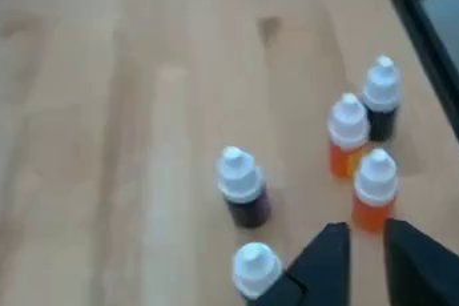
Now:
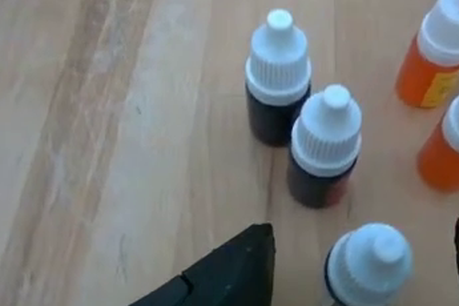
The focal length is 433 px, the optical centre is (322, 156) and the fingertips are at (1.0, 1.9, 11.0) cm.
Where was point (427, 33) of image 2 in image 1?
[335, 132]
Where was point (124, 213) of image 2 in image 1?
[157, 296]
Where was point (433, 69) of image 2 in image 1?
[345, 153]
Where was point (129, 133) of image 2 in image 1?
[150, 241]
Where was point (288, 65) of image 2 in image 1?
[243, 178]
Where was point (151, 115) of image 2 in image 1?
[162, 227]
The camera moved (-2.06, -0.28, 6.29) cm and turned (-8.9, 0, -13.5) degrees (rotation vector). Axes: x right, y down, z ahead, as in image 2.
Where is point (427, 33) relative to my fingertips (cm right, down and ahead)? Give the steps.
In image 1: (335, 132)
Lens distortion: small
Without the rotation = (335, 132) rotated by (8.9, 0, 13.5) degrees = (349, 68)
Disparity in x = 349 - 427 = -78 px
Pixels from centre = 349 - 322 = 27 px
Depth = (focal length * move right - pixels from centre * move ahead) / disparity = (433 * (-2.06) - 27 * 6.29) / (-78) = (-891.98 - 169.83) / (-78) = -1061.81 / (-78) = 13.6 cm
Right of the camera = (x - centre x) * depth / focal length = (427 - 322) * 13.6 / 433 = 3.3 cm
Down from the camera = (y - centre y) * depth / focal length = (33 - 156) * 13.6 / 433 = -3.9 cm
Offset = (right, down, depth) - fingertips = (3.3, -3.9, 13.6) - (1.0, 1.9, 11.0) = (2.3, -5.8, 2.6) cm
Between the fingers? no
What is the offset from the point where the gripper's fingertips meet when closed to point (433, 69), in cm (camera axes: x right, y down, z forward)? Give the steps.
In image 1: (345, 153)
Lens distortion: small
Without the rotation = (345, 153) rotated by (8.9, 0, 13.5) degrees = (353, 91)
Disparity in x = 353 - 433 = -80 px
Pixels from centre = 353 - 322 = 31 px
Depth = (focal length * move right - pixels from centre * move ahead) / disparity = (433 * (-2.06) - 31 * 6.29) / (-80) = (-891.98 - 194.99) / (-80) = -1086.97 / (-80) = 13.6 cm
Right of the camera = (x - centre x) * depth / focal length = (433 - 322) * 13.6 / 433 = 3.5 cm
Down from the camera = (y - centre y) * depth / focal length = (69 - 156) * 13.6 / 433 = -2.7 cm
Offset = (right, down, depth) - fingertips = (3.5, -2.7, 13.6) - (1.0, 1.9, 11.0) = (2.5, -4.6, 2.6) cm
Between the fingers? no
